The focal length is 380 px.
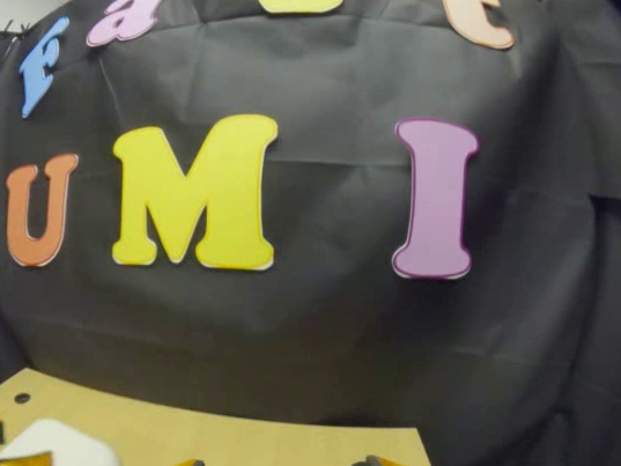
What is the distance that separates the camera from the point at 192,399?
721mm

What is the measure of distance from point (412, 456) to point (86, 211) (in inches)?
35.35

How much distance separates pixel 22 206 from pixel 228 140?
57.7cm

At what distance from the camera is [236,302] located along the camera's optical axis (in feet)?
2.212

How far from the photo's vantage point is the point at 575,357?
68.4 cm

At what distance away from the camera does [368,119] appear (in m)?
0.657

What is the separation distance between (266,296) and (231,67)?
1.693ft

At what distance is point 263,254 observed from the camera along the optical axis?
2.195 feet

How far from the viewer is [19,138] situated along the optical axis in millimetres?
774

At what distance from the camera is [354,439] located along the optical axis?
2.119 ft

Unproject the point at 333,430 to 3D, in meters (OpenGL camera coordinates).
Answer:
(0.056, -0.451, -0.679)

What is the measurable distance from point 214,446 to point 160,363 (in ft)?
0.783

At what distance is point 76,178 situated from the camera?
742 millimetres

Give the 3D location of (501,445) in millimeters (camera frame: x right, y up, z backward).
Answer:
(475, -521, -680)

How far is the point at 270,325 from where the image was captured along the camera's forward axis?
0.669 m

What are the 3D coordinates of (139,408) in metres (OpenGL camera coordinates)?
(-0.384, -0.424, -0.696)

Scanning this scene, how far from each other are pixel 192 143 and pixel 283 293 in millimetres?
364

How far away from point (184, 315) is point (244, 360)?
6.14 inches
